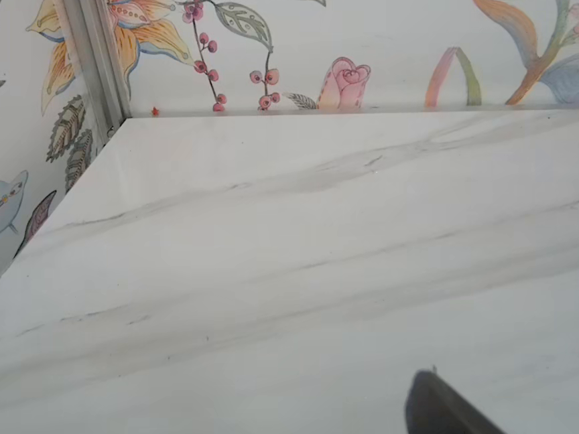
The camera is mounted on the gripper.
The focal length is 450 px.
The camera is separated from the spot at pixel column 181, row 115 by 53.7 cm.
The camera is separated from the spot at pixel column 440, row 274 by 30.7 cm.
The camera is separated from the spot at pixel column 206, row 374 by 25.6 cm.
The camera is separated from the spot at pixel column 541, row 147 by 40.5 cm.
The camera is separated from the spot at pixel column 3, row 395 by 24.4 cm.
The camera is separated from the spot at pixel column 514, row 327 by 28.0 cm.
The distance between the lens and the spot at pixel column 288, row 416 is 24.0 cm.
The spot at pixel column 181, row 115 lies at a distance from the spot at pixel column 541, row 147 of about 35.7 cm.
